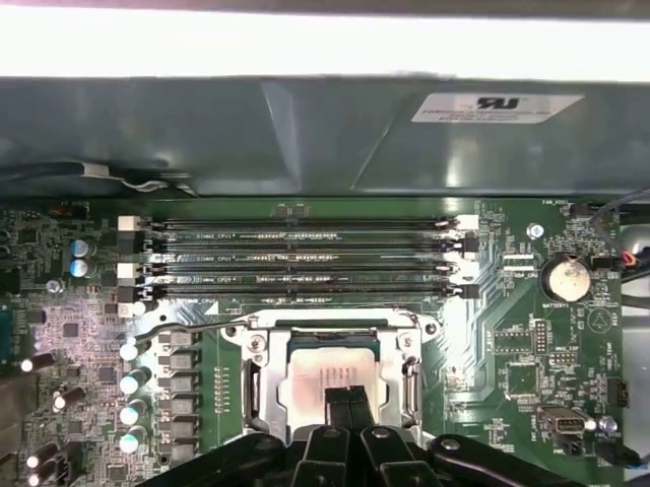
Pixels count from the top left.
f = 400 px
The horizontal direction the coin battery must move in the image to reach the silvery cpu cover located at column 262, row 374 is left.
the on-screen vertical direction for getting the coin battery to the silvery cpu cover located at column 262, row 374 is down
